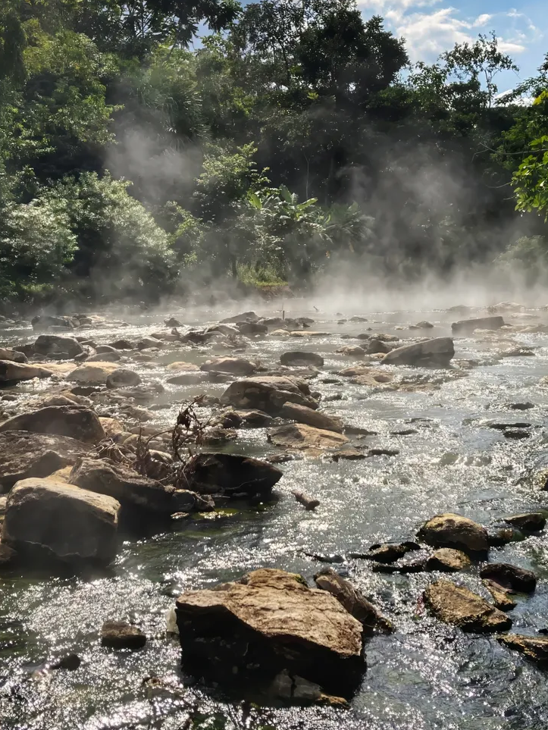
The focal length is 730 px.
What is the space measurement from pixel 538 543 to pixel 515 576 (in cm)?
64

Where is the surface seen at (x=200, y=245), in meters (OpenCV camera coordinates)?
(-3.00, -4.91, 29.48)

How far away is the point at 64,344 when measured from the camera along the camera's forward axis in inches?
552

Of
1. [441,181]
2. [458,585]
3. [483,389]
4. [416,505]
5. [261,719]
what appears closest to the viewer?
[261,719]

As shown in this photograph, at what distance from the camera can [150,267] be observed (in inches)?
1030

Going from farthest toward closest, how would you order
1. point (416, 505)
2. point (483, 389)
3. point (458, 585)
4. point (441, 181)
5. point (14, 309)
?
point (441, 181), point (14, 309), point (483, 389), point (416, 505), point (458, 585)

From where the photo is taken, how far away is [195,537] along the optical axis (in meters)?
4.94

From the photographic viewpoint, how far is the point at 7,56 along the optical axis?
20077 millimetres

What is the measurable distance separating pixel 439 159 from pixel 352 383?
31.6m

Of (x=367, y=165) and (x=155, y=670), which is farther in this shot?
(x=367, y=165)

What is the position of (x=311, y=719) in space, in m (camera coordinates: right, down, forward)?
(0.15, 1.38, 3.10)

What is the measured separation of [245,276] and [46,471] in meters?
24.6

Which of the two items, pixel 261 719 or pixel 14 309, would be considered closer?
pixel 261 719

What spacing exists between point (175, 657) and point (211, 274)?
26.4 metres

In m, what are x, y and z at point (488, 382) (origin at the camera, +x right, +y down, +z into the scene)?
(2.96, 0.21, 10.34)

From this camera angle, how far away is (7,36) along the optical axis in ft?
65.4

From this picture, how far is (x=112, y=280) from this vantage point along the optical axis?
25.6 m

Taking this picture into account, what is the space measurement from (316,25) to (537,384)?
111 feet

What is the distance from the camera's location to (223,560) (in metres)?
4.54

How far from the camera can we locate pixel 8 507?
4622mm

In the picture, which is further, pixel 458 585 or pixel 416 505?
pixel 416 505

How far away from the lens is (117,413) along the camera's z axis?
27.5ft

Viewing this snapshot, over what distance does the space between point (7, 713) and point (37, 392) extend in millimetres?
7390
